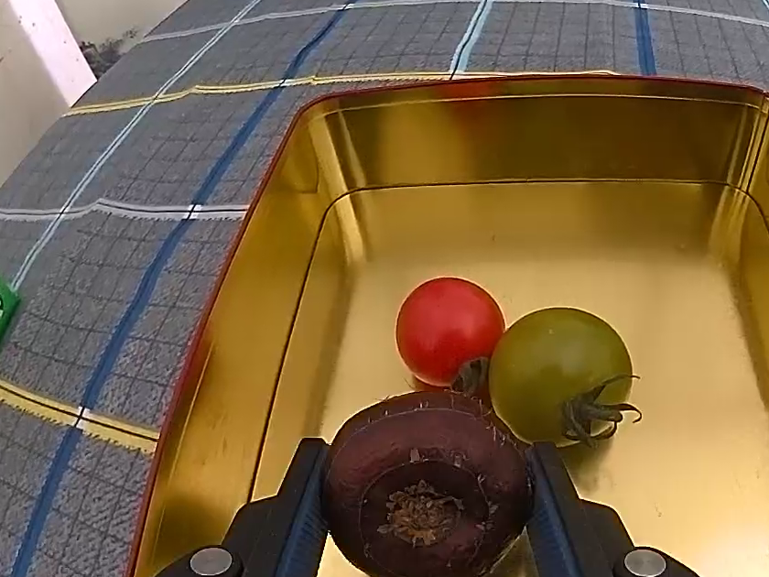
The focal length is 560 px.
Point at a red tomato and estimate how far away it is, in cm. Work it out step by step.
Pixel: (449, 327)
Opposite edges: (400, 358), (491, 296)
Apparent span = √((491 − 400)² + (358 − 296)²) = 110 px
Actual span ≈ 3.1 cm
Distance from the camera = focal length × actual span / apparent span = 560 × 3.1 / 110 = 15.8 cm
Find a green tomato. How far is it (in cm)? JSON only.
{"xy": [561, 373], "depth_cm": 13.2}
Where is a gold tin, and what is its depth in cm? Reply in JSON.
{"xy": [241, 275], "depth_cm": 15.3}
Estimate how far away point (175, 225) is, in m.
0.24
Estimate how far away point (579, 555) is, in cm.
7.7
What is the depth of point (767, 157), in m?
0.17
